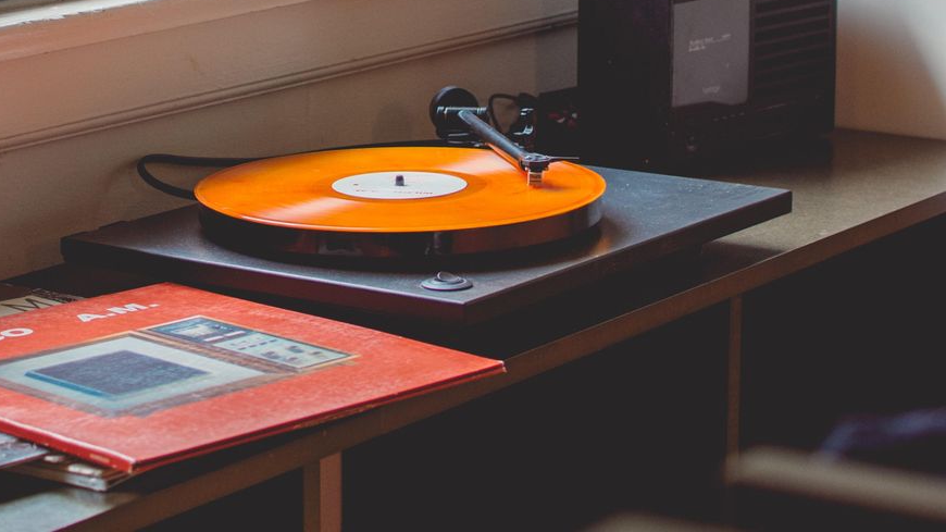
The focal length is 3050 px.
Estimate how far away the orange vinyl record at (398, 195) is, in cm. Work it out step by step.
Endpoints: (194, 195), (602, 195)
True size ≈ 28.7 cm
Apparent size = 602 − 194 = 408 px
Depth = focal length × true size ÷ apparent size = 3050 × 28.7 ÷ 408 = 214.5 cm
